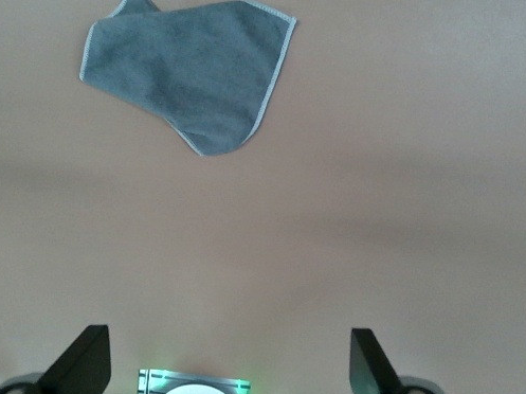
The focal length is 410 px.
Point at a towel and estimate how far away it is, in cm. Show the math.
Location: (188, 69)
Edge pixels: (91, 27), (271, 94)
Apparent size = sqrt((271 - 91)^2 + (94 - 27)^2) = 192 px
True size ≈ 24.6 cm
Distance from the camera = focal length * true size / apparent size = 410 * 24.6 / 192 = 52.5 cm
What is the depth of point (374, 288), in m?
0.656
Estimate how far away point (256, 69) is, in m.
0.539
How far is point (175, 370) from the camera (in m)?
0.707
